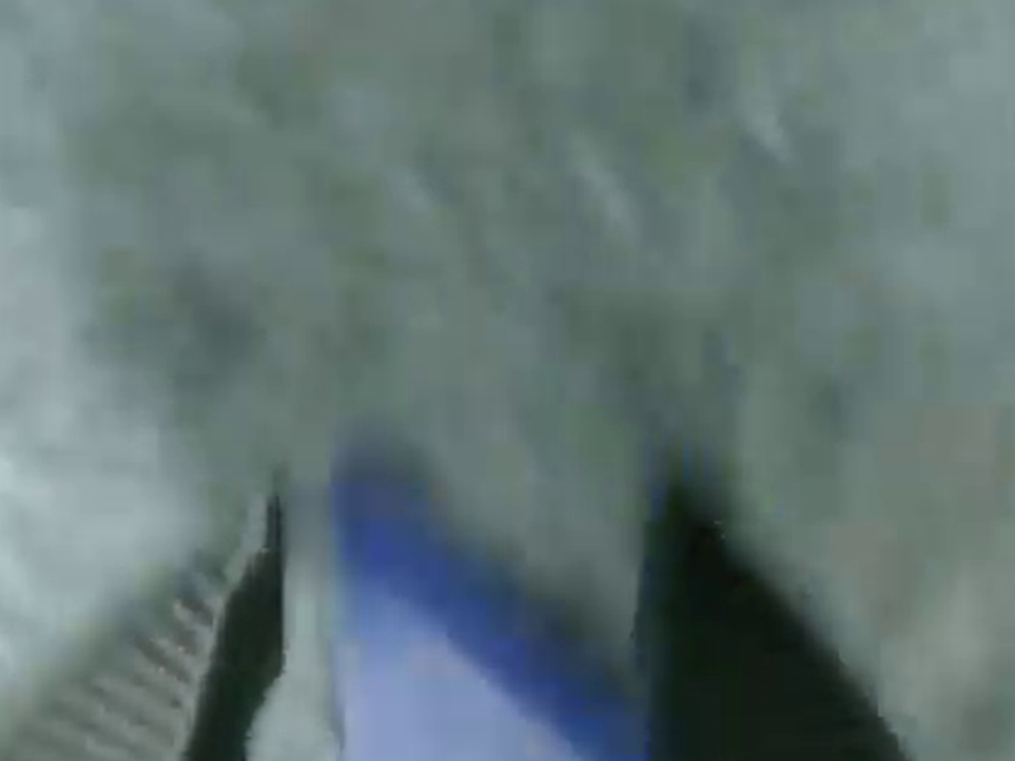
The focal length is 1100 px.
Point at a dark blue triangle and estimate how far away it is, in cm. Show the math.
Position in the image: (492, 749)
Endpoints: (341, 693), (620, 689)
Size in pixels = √((620 - 341)² + (693 - 689)²) = 279 px
Real size ≈ 3.0 cm
Depth = focal length · real size / size in pixels = 1100 · 3.0 / 279 = 11.8 cm
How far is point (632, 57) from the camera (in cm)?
10.5
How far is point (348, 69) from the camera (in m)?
0.106
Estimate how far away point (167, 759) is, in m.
0.085
